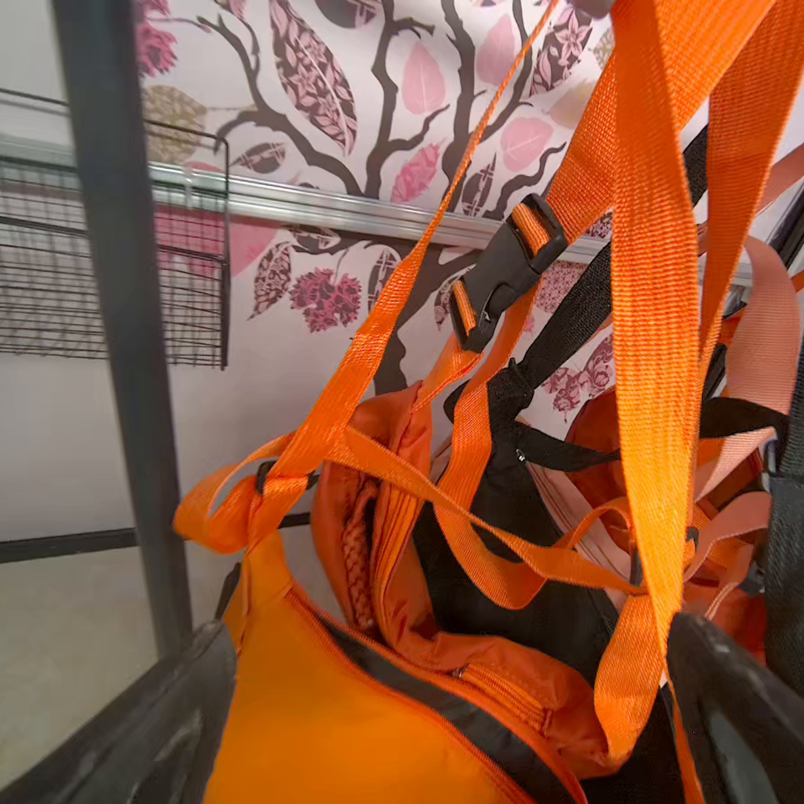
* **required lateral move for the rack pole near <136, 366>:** left
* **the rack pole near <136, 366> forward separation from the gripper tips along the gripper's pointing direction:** 3.0 inches
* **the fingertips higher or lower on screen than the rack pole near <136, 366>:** lower
